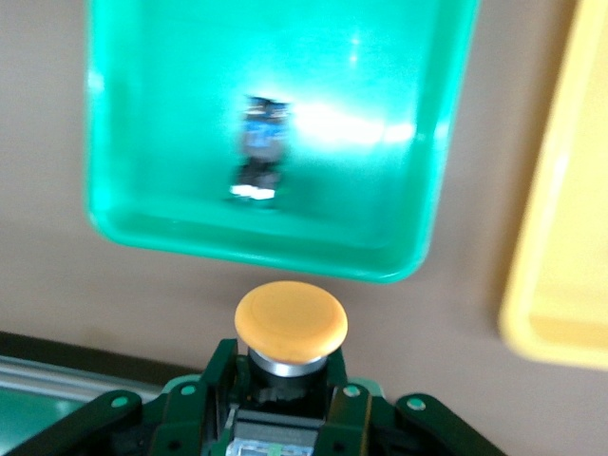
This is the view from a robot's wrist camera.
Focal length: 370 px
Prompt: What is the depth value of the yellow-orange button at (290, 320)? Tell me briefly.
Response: From the viewpoint of this photo, the yellow-orange button at (290, 320) is 13.7 centimetres away.

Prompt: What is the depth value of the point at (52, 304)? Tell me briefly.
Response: From the viewpoint of this photo, the point at (52, 304) is 31.7 centimetres away.

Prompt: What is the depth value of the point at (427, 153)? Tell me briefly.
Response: From the viewpoint of this photo, the point at (427, 153) is 25.9 centimetres away.

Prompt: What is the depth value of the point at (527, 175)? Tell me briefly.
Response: From the viewpoint of this photo, the point at (527, 175) is 27.4 centimetres away.

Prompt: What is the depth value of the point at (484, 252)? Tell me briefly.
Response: From the viewpoint of this photo, the point at (484, 252) is 28.8 centimetres away.

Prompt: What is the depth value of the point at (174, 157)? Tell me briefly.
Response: From the viewpoint of this photo, the point at (174, 157) is 28.5 centimetres away.

